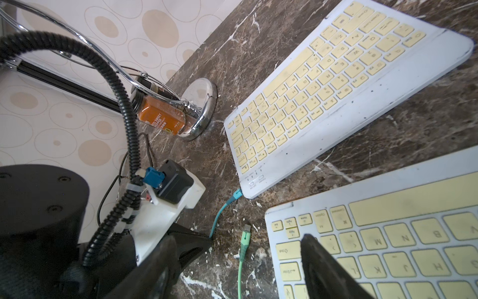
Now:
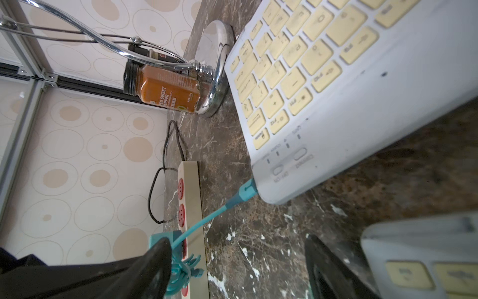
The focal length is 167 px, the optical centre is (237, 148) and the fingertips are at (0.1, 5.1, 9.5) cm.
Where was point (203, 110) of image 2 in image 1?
[184, 135]
